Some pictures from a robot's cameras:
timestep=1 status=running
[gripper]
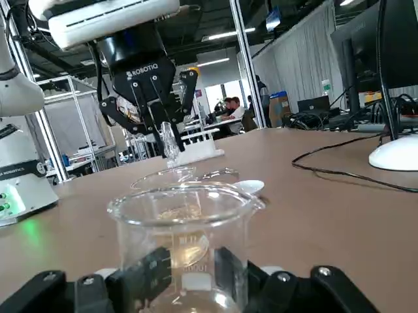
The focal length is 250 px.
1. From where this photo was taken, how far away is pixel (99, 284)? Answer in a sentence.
The camera is separated from pixel (99, 284) by 0.099 m.
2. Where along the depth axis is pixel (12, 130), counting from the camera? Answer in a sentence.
From the lens, pixel (12, 130) is about 0.690 m away.
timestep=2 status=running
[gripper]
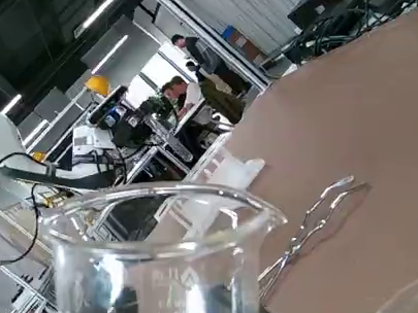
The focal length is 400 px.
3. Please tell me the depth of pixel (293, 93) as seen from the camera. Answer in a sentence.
The estimated depth of pixel (293, 93) from the camera is 1.005 m.
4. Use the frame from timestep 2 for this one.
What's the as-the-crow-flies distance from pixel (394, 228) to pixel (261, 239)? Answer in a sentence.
The estimated distance from pixel (261, 239) to pixel (394, 228) is 0.288 m.
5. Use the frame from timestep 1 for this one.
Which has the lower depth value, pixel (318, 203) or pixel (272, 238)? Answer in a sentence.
Depth-wise, of pixel (318, 203) and pixel (272, 238), the nearer is pixel (272, 238).
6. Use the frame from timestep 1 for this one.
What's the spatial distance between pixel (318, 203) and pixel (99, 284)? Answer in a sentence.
The 3D distance between pixel (318, 203) and pixel (99, 284) comes to 0.323 m.
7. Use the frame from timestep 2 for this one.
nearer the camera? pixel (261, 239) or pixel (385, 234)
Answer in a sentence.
Of pixel (385, 234) and pixel (261, 239), the one nearer the lens is pixel (261, 239).
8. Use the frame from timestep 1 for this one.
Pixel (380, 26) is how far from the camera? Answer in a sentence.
From the lens, pixel (380, 26) is about 0.415 m away.
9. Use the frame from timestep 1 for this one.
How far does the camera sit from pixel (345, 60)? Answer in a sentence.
Looking through the camera, pixel (345, 60) is about 1.082 m away.
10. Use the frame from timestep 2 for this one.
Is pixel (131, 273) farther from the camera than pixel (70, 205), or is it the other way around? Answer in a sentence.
Between pixel (131, 273) and pixel (70, 205), the object deeper in the scene is pixel (70, 205).
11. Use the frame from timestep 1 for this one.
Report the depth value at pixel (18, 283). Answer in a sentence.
Looking through the camera, pixel (18, 283) is about 0.339 m away.
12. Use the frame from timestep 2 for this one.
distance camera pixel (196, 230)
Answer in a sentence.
Along the camera's viewing axis, pixel (196, 230) is 0.147 m out.
